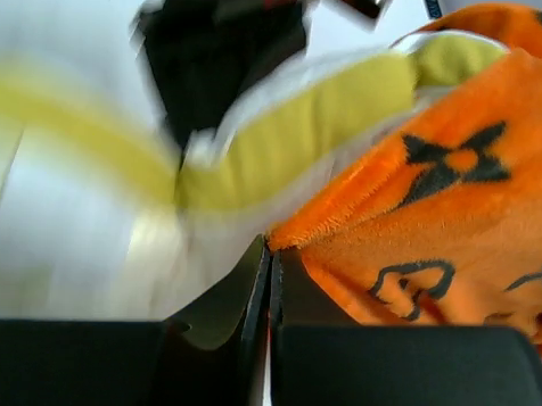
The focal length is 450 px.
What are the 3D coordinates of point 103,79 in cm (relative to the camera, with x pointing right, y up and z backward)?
(-19.8, 14.6, -53.2)

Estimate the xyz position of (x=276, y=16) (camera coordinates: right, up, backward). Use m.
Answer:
(0.003, 0.109, -0.259)

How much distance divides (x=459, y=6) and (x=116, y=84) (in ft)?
1.947

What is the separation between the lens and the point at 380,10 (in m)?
0.265

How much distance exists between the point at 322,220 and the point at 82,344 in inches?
4.03

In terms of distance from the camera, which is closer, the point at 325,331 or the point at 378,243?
the point at 325,331

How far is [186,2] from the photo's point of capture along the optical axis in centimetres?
24.7

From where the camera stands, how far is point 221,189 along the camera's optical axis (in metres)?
0.193

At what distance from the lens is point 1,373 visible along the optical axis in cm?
3.3

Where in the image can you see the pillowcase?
(498, 179)

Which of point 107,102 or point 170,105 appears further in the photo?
point 107,102

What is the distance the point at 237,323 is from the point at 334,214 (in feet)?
0.204

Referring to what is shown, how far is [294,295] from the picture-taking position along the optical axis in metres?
0.093

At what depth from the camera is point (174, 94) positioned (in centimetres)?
26.6

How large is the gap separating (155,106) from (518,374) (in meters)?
0.545

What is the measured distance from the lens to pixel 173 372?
39 mm

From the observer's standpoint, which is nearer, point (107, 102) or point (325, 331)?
point (325, 331)

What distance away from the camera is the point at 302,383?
0.031m
